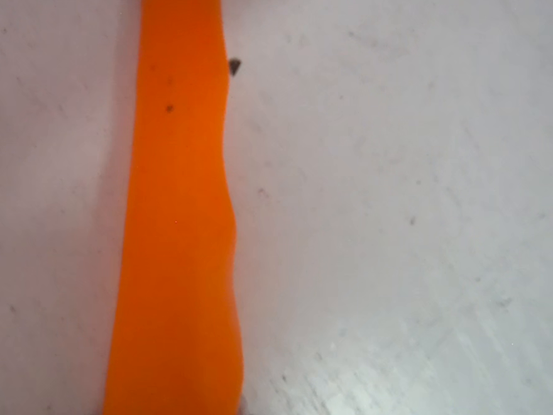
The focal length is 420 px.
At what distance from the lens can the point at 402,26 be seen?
0.330ft

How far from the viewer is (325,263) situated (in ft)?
0.328

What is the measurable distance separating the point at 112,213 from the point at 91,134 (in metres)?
0.017

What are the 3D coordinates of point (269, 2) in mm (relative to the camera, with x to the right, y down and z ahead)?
(-2, -41, 93)

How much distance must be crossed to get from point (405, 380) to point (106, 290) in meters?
0.070

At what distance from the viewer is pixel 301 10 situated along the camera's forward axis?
0.095m

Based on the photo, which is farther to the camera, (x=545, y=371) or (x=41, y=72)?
(x=545, y=371)

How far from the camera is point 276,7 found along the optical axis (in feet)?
0.307

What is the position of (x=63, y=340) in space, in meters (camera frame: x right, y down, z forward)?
(-0.048, 0.028, 0.086)

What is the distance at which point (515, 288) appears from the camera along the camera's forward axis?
111mm

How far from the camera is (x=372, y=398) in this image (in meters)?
0.105

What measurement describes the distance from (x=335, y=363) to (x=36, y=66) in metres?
0.091

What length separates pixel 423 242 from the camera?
0.105 meters

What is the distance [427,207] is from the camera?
10.5 centimetres

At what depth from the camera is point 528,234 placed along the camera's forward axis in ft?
0.362

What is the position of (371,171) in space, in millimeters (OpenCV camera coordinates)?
(19, -7, 101)

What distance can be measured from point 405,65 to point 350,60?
0.039ft

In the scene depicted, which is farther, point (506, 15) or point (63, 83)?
point (506, 15)
